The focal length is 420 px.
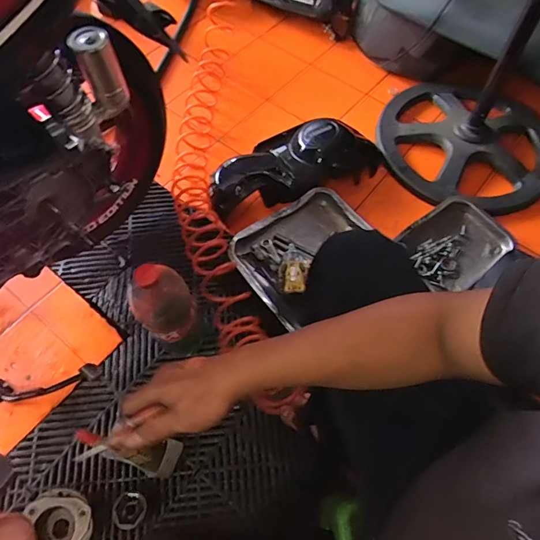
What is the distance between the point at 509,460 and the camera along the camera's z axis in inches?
10.11

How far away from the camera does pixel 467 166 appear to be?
3.393 ft

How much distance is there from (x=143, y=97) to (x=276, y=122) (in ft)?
1.431

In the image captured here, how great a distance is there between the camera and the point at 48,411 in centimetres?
77.7

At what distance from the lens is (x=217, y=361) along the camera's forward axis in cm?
41.3

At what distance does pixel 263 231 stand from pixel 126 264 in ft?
1.005

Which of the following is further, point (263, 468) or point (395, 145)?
point (395, 145)

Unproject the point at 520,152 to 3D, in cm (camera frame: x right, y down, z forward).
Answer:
(65.7, -30.9, 110.8)

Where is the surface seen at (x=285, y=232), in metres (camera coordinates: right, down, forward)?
(0.035, -0.083, 0.940)

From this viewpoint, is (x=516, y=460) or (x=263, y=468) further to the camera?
(x=263, y=468)

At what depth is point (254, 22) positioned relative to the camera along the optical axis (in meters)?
1.300

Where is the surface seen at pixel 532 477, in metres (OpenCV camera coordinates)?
(0.152, 0.120, 0.244)

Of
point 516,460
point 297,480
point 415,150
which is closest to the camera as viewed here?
point 516,460

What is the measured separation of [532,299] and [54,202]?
0.666m

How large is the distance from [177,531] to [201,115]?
3.022 feet

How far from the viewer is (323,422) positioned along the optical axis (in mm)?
664

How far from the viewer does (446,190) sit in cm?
99.4

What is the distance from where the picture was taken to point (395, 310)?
398mm

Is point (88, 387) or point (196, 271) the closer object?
point (88, 387)

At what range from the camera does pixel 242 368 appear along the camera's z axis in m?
0.400

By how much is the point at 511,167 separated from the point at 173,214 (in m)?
0.870

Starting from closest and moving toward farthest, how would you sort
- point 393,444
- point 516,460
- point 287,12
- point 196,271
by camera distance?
point 516,460 → point 393,444 → point 196,271 → point 287,12

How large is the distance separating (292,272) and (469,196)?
0.482 m
